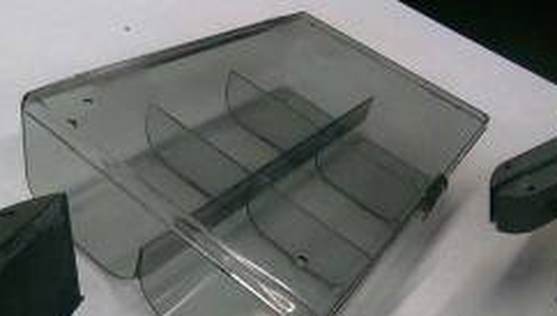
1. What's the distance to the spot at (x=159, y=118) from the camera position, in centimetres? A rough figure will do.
About 24 centimetres.
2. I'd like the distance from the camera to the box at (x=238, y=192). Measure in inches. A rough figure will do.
About 8 inches from the camera.
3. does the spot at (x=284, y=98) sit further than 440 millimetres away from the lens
No
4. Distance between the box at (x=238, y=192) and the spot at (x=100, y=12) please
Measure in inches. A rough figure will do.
About 8 inches apart.
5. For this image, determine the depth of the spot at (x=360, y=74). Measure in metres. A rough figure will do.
Around 0.29 metres.
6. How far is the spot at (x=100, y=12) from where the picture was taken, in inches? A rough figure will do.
Approximately 13 inches.
